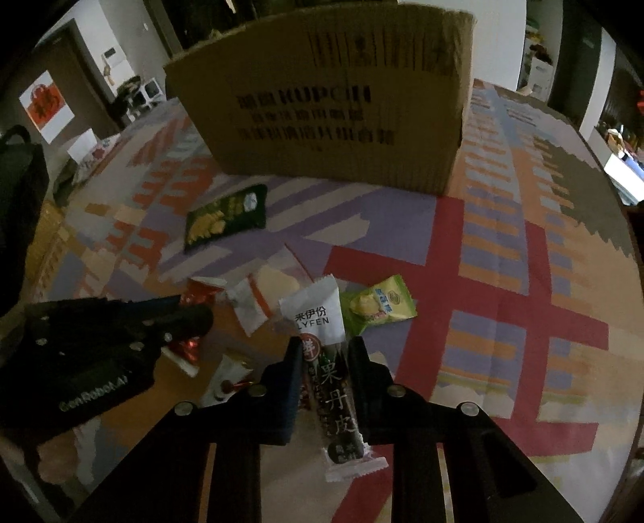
[INFO] the long white-and-dark fruit-leather bar at <328, 362> depth value: 109mm
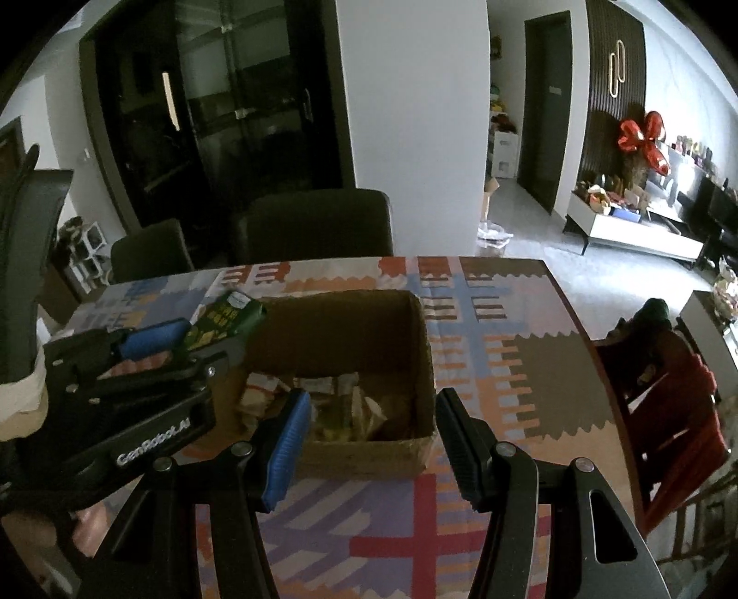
[INFO] the packet at <226, 317> depth value: 162mm
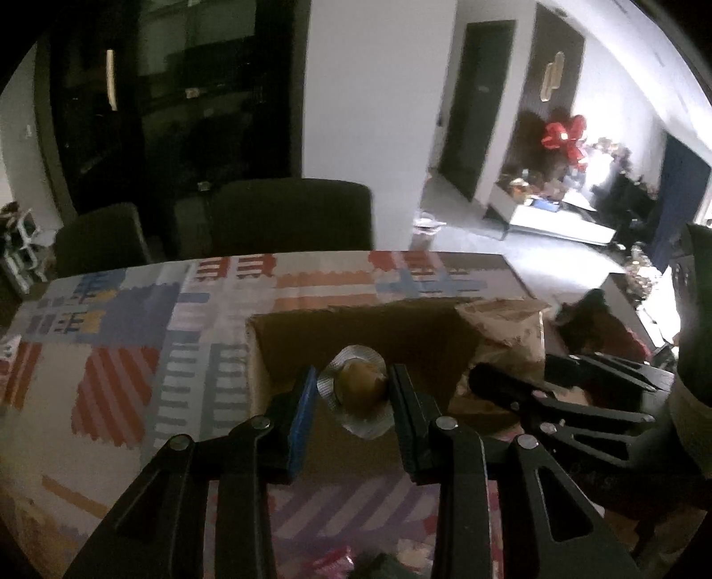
[INFO] the open cardboard box at <285, 338> depth value: 263mm
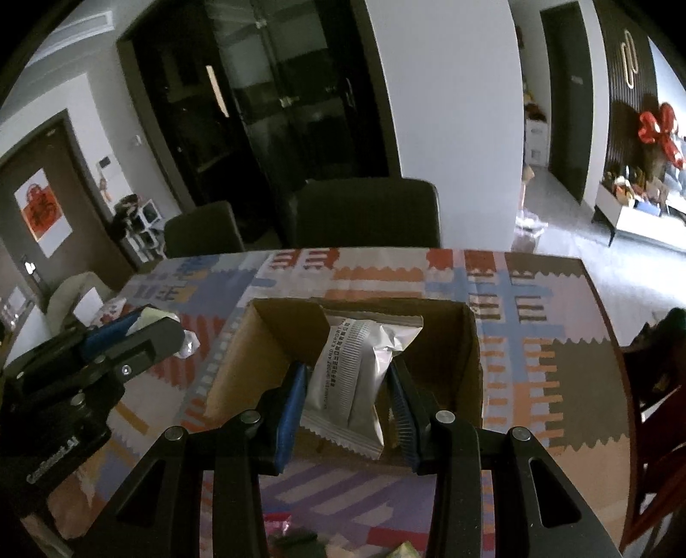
[INFO] point <299, 308> depth value: 275mm
